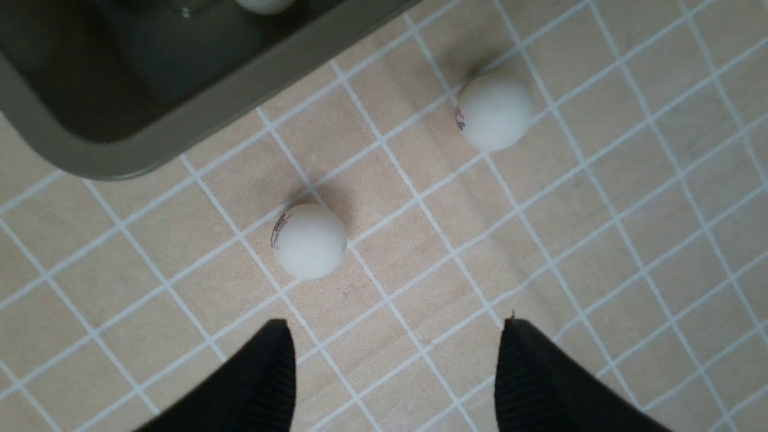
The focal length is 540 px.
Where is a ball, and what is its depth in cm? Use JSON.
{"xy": [308, 243], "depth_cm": 27.1}
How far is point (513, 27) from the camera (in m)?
0.31
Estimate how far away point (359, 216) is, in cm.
31.0
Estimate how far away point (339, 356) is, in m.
0.32
